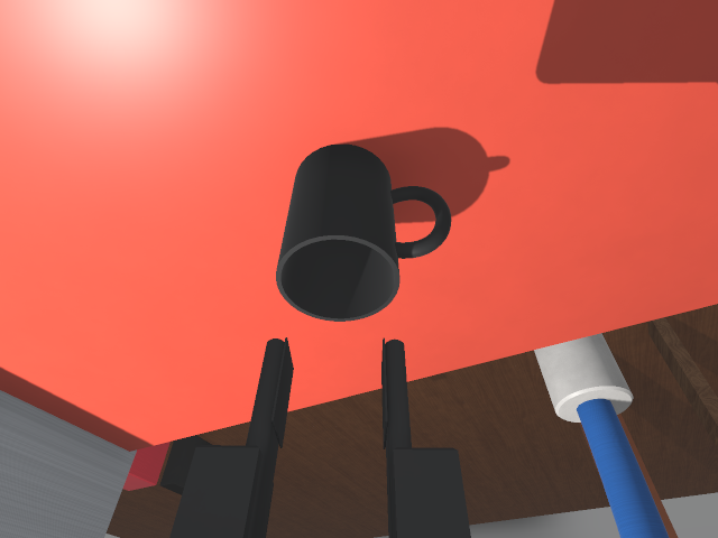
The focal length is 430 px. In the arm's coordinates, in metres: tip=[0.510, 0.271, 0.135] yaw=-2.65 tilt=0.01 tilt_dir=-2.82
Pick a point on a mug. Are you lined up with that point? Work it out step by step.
Mug: at (350, 211)
Where the gripper would land: (348, 108)
Error right in the picture ≈ 0.002 m
Error up in the picture ≈ -0.026 m
Picture right, in the arm's axes = (cos(yaw), sin(yaw)) = (cos(-2.65), sin(-2.65)) = (-0.882, -0.472)
Picture up, in the arm's axes = (-sin(yaw), cos(yaw)) = (0.472, -0.882)
Move = error right * picture right + error up * picture up = 0.002 * (-0.882, -0.472) + (-0.026) * (0.472, -0.882) = (-0.014, 0.022) m
Goal = tip + move = (0.510, 0.271) + (-0.014, 0.022) = (0.496, 0.293) m
Distance to move = sqrt((-0.014)^2 + 0.022^2) = 0.026 m
Lined up (within 0.02 m)? 0.026 >= 0.02, so no
